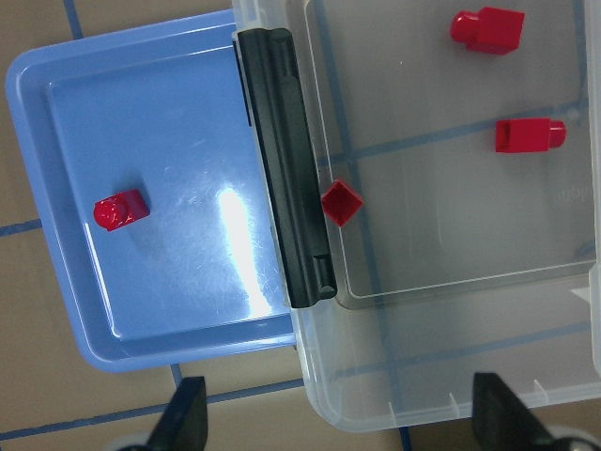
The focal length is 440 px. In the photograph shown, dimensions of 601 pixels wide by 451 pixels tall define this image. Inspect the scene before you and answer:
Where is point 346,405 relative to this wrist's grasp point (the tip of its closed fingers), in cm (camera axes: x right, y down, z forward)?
(1.9, 7.4, 16.1)

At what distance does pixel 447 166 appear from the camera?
442 mm

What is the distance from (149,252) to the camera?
46.7cm

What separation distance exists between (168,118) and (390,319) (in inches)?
12.30

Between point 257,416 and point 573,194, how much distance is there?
414mm

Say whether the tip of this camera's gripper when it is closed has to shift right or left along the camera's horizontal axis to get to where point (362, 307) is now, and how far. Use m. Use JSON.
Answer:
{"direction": "right", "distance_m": 0.052}

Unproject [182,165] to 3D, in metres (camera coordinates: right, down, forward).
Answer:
(-0.124, -0.063, 0.450)

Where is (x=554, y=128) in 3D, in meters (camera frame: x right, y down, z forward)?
(0.233, -0.092, 0.403)

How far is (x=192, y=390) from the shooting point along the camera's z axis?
0.437ft

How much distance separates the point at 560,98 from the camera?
426mm

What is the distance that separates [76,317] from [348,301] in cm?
28.4

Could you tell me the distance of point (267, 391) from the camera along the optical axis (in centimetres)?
49.1

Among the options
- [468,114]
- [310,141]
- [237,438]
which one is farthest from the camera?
[237,438]

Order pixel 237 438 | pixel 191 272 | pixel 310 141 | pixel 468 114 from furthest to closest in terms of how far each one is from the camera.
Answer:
pixel 237 438 > pixel 191 272 > pixel 468 114 > pixel 310 141

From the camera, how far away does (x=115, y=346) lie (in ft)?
1.552

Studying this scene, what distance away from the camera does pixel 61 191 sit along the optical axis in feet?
1.461

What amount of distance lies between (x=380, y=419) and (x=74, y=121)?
402 mm

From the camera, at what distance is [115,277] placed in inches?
18.61

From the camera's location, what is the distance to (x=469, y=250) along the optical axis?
455 mm

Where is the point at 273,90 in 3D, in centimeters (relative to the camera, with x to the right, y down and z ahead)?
(-1.8, -8.3, 26.5)

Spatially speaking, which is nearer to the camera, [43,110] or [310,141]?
[310,141]

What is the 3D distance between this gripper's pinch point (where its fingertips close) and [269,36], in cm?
20.1

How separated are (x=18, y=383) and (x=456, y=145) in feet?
1.814

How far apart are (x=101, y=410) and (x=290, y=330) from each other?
0.246m

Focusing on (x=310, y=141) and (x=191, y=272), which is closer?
(x=310, y=141)

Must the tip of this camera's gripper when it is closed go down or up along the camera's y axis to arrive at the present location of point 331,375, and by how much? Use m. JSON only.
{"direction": "down", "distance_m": 0.049}
